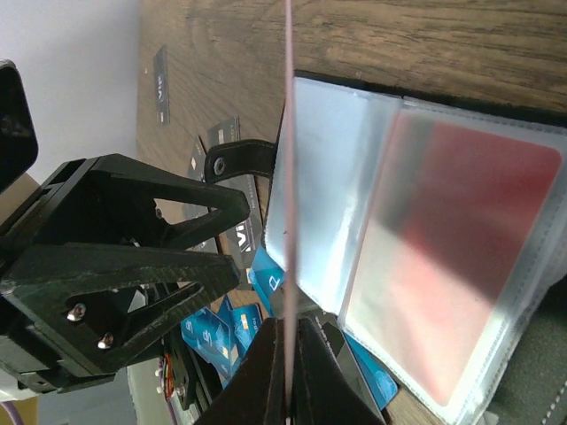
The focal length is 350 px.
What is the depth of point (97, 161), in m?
0.177
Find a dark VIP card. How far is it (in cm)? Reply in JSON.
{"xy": [160, 59], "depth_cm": 39.7}
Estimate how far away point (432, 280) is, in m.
0.111
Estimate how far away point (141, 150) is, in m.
0.530
